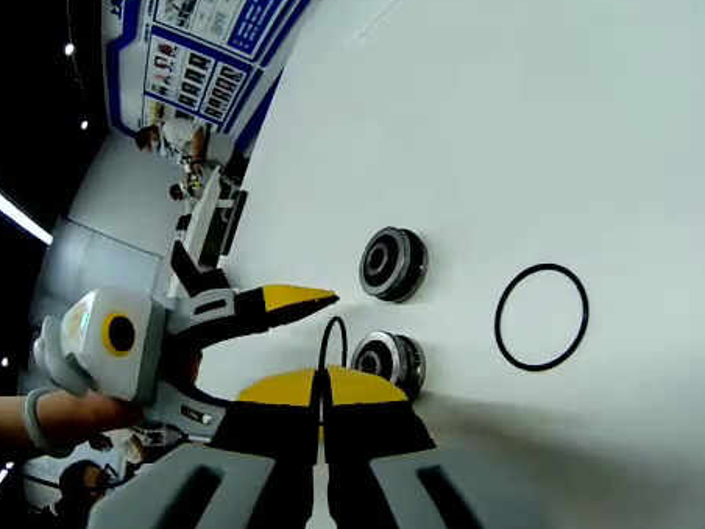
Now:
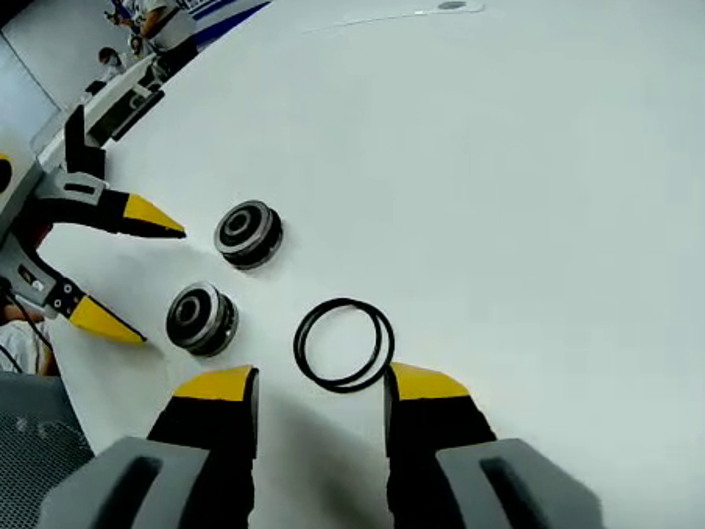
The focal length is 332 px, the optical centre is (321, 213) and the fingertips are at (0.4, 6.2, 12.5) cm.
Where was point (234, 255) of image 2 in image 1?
[389, 290]
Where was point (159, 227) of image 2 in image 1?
[308, 302]
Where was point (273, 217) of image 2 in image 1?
[408, 235]
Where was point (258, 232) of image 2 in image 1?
[401, 257]
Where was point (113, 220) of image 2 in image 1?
[259, 320]
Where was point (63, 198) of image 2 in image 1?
[198, 324]
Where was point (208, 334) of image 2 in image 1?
[399, 381]
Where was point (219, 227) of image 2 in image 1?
[361, 272]
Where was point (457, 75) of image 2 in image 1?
[482, 8]
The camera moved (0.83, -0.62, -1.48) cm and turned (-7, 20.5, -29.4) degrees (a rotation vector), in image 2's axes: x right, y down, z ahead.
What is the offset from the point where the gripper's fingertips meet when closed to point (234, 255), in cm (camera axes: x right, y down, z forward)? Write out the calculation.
Match in image 1: (389, 290)
Lens distortion: too large to triangulate
Depth by eye ≈ 18.9 cm
Right of the camera ≈ -5.1 cm
Down from the camera ≈ 2.5 cm
From the fingertips = (right, down, depth) − fingertips = (-5.1, 2.5, 18.9) − (0.4, 6.2, 12.5) = (-5.5, -3.7, 6.4) cm
Would the fingertips close on that exact spot? no
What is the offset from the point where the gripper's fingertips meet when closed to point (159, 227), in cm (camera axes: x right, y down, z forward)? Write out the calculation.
Match in image 1: (308, 302)
Lens distortion: too large to triangulate
Depth by eye ≈ 20.8 cm
Right of the camera ≈ -11.0 cm
Down from the camera ≈ 0.9 cm
From the fingertips = (right, down, depth) − fingertips = (-11.0, 0.9, 20.8) − (0.4, 6.2, 12.5) = (-11.4, -5.3, 8.3) cm
Would the fingertips close on that exact spot? no
